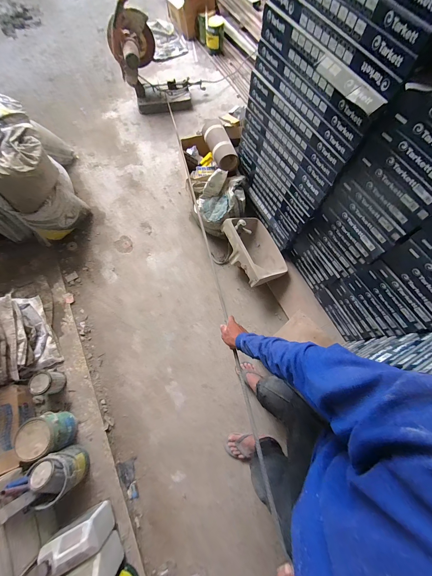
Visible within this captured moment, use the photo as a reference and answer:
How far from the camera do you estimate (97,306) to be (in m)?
1.462

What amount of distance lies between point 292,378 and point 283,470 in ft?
1.279

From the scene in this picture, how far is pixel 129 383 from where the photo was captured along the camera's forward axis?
4.369 feet

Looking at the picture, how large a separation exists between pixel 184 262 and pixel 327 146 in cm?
99.4

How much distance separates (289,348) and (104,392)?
120.1 centimetres

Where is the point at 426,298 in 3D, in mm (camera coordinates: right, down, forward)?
(771, 37, 873)

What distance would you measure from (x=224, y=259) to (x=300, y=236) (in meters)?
0.493

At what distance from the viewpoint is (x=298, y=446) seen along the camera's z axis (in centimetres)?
63.0

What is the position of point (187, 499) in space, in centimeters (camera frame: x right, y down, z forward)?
(-14.1, 104.5, 117.7)

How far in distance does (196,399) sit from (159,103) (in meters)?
2.385

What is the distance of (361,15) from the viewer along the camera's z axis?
2.172 feet

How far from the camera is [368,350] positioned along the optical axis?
3.505ft

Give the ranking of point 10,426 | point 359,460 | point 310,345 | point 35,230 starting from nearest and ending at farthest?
point 359,460 → point 310,345 → point 10,426 → point 35,230

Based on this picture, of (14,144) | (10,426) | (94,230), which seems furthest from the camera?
(94,230)

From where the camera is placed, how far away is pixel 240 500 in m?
1.181

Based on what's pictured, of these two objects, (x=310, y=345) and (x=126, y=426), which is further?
(x=126, y=426)

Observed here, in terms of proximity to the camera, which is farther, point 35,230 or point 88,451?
point 35,230

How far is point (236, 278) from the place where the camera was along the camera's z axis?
1.540 m

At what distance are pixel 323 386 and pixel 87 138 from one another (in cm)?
246.9

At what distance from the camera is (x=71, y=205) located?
1.507 metres

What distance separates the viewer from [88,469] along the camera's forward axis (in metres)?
1.161

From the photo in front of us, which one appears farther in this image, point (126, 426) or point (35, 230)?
point (35, 230)

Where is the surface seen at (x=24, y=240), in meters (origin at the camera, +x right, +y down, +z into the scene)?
(-1.301, -0.322, 1.625)
